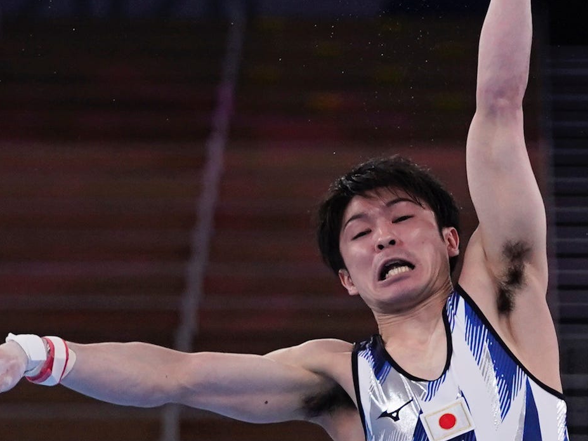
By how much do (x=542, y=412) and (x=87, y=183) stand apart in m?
16.4

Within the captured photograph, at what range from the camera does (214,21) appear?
2530 cm

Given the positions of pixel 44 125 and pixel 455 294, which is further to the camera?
pixel 44 125

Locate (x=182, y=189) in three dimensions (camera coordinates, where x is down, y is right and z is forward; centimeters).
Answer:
(-25, -90, 2333)

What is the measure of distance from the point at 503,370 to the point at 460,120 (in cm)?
1651

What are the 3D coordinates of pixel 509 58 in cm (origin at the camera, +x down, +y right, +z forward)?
(-39, 51, 685)

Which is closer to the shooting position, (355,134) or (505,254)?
(505,254)

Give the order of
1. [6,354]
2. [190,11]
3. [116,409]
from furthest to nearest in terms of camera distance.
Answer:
[190,11] → [116,409] → [6,354]

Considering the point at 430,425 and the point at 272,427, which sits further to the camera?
the point at 272,427

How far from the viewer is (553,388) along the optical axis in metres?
6.90

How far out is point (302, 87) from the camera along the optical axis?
24.7m

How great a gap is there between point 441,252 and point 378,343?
0.32m

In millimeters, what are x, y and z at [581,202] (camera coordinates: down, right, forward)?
(-140, 2195, 22032)

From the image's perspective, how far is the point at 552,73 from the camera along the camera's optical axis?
79.6 ft

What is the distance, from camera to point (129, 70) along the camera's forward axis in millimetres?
24512

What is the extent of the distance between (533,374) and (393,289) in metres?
0.45

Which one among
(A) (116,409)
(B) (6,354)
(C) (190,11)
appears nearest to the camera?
(B) (6,354)

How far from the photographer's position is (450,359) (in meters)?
6.92

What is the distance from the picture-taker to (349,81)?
2437 centimetres

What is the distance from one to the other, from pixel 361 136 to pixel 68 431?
17.1ft

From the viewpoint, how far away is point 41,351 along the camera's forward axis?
6.72m

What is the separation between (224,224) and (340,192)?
15.7 meters

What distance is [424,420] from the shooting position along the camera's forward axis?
6.83 metres
